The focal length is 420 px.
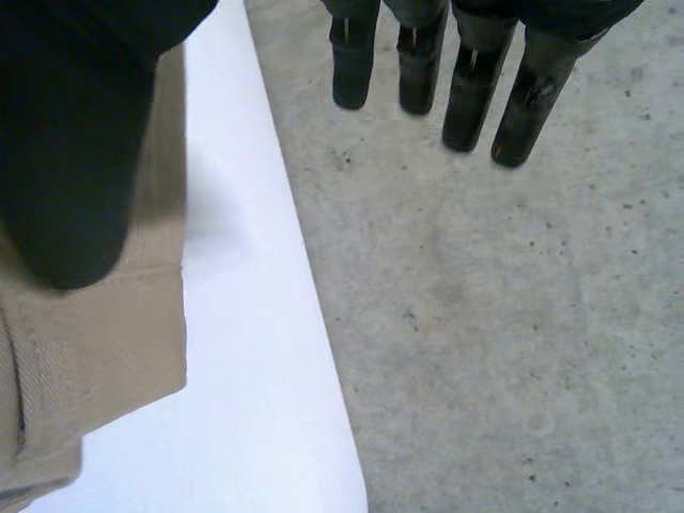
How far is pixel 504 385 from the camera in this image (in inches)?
20.04

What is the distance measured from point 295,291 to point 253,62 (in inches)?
10.81

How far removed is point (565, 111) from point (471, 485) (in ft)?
1.525

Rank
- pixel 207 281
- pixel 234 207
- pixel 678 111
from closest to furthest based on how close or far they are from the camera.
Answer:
pixel 207 281 < pixel 234 207 < pixel 678 111

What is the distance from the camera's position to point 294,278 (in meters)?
0.449

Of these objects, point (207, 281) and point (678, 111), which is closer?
point (207, 281)

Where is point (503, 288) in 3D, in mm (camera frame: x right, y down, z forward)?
(196, 41, 496)

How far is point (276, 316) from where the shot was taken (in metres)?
0.365

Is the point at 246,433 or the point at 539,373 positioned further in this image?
the point at 539,373

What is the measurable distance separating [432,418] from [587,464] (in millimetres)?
190

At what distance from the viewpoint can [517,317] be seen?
1.631 ft

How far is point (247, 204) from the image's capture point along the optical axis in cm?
36.3

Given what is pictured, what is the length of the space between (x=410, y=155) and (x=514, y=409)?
0.333 meters

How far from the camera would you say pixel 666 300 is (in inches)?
18.44

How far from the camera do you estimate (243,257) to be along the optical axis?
322 mm

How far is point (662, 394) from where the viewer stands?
481 mm

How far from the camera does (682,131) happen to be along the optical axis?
0.446 meters

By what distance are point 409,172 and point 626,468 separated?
0.437 meters

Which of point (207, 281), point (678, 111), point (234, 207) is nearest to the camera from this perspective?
point (207, 281)

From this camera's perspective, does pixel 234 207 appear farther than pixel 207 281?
Yes

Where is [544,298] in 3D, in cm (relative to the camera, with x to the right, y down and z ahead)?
(24.1, 5.3, 49.0)

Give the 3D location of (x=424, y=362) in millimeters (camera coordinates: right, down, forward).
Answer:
(107, 136, 522)

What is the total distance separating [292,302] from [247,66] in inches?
10.42
